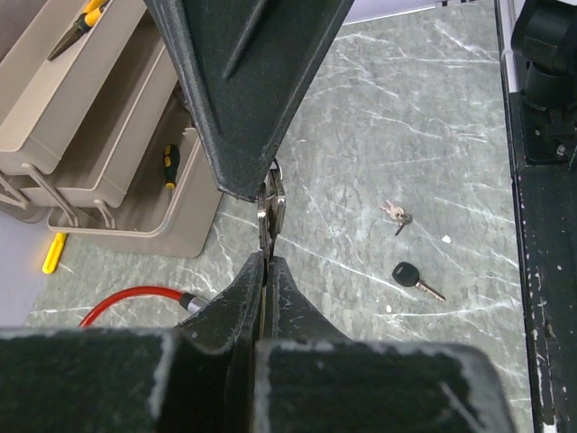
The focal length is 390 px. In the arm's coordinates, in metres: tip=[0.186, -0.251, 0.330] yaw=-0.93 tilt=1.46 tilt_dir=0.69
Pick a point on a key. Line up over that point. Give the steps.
Key: pixel (406, 274)
Spot straight below the gripper: (390, 389)
Error right in the image ≈ 0.034 m
Error up in the image ≈ 0.121 m
Image right, in the arm's axes = (cos(yaw), sin(yaw)) = (cos(-0.93), sin(-0.93)) = (0.598, -0.802)
Image up, in the arm's axes = (-sin(yaw), cos(yaw)) = (0.802, 0.598)
Move = error right × image right + error up × image up = 0.034 × (0.598, -0.802) + 0.121 × (0.802, 0.598) = (0.117, 0.045) m
Target = tip + move = (0.186, -0.251) + (0.117, 0.045) = (0.303, -0.206) m
Distance to move = √(0.117² + 0.045²) = 0.125 m
Lined up to begin with (within 0.02 m)? 0.125 ≥ 0.02, so no
